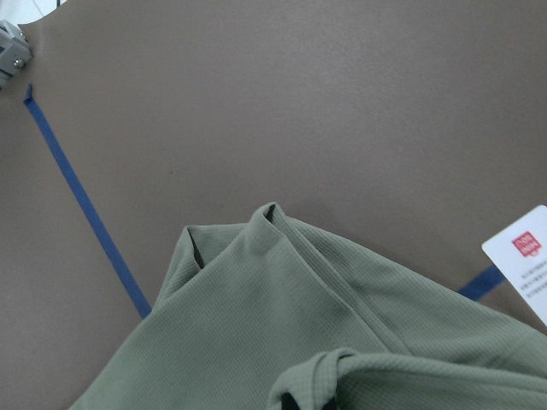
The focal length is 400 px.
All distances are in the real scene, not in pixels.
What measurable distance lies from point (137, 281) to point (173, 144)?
0.104 meters

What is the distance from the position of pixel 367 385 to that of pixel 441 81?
0.581ft

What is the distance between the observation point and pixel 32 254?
1.056 ft

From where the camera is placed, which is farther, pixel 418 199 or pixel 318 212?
pixel 318 212

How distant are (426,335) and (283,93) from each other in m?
0.178

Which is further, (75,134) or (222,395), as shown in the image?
(75,134)

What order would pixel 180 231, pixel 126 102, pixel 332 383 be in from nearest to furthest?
1. pixel 332 383
2. pixel 180 231
3. pixel 126 102

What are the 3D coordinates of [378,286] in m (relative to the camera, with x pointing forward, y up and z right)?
(0.229, -0.048, 0.060)

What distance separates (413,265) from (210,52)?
0.213 metres

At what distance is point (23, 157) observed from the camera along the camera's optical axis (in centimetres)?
34.7

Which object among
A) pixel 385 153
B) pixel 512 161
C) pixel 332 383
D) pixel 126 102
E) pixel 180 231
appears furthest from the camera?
pixel 126 102

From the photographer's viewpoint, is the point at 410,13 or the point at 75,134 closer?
the point at 410,13

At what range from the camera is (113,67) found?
332 millimetres

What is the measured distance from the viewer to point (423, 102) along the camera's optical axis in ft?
0.789

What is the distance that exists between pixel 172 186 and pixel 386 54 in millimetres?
174

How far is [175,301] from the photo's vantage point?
0.270m

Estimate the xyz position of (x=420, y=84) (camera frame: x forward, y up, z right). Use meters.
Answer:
(0.243, 0.074, 0.089)

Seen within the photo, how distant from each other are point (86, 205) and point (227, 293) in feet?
0.466

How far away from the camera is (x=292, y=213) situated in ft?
0.846

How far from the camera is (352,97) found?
258mm

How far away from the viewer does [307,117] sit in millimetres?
267

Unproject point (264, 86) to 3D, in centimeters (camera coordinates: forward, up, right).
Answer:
(28.3, 8.4, -0.7)

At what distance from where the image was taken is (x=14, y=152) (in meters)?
0.351
